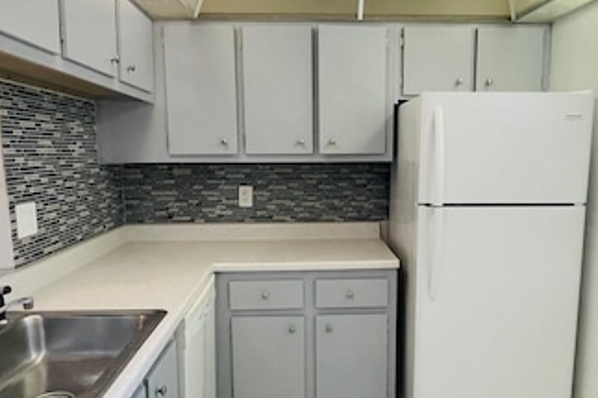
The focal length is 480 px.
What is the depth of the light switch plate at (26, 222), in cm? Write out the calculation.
Endpoints: (24, 201), (27, 238)
Actual span ≈ 14.1 cm
Span in the image = √((27 − 24)² + (238 − 201)²) = 37 px
Distance = focal length × actual span ÷ span in the image = 480 × 14.1 ÷ 37 = 182.9 cm
